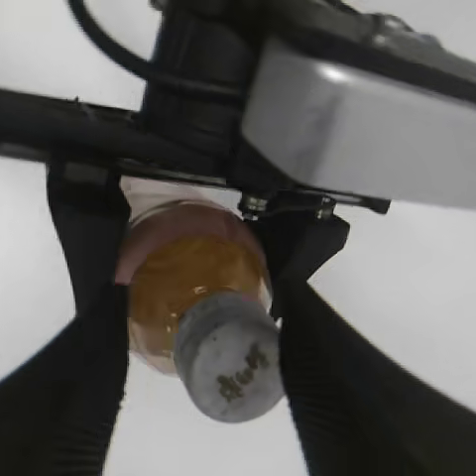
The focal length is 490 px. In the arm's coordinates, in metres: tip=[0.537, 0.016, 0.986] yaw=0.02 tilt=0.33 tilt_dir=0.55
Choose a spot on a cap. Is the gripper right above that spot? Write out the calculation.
Cap: at (228, 369)
Where the gripper would land: (208, 322)
Gap right in the picture ≈ 0.003 m
Gap up in the picture ≈ -0.009 m
Picture right, in the arm's axes = (cos(yaw), sin(yaw)) = (cos(0.02), sin(0.02)) = (1.000, 0.020)
Picture up, in the arm's axes = (-sin(yaw), cos(yaw)) = (-0.020, 1.000)
Move = gap right * picture right + gap up * picture up = 0.003 * (1.000, 0.020) + (-0.009) * (-0.020, 1.000) = (0.003, -0.009) m
Target = tip + move = (0.537, 0.016) + (0.003, -0.009) = (0.540, 0.007) m
Length of the move = sqrt(0.003^2 + (-0.009)^2) = 0.009 m
Lined up (within 0.02 m)? 0.009 < 0.02, so yes
